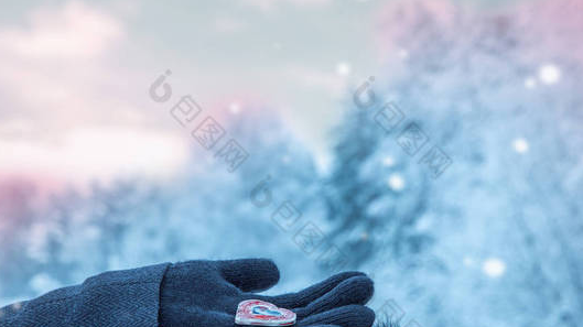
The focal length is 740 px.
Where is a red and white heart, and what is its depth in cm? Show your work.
Position in the image: (263, 314)
Edge pixels: (236, 311), (295, 318)
Size in the image = sqrt((295 - 236)^2 + (318 - 311)^2) = 59 px
True size ≈ 5.1 cm
Distance from the camera = focal length * true size / size in the image = 740 * 5.1 / 59 = 64.0 cm
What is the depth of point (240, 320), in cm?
62.2
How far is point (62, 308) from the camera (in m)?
0.622
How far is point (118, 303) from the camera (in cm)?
62.5
